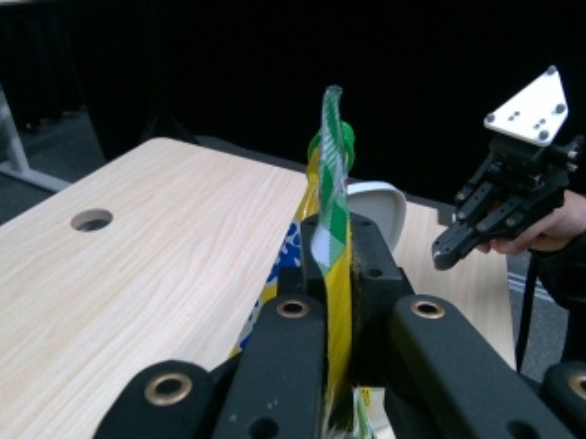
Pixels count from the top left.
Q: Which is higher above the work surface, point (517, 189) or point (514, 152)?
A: Point (514, 152).
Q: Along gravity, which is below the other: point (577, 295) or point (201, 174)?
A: Point (201, 174).
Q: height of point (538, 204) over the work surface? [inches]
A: 6.5in.
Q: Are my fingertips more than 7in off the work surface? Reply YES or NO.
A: YES.
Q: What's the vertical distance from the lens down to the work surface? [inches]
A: 12.8in.
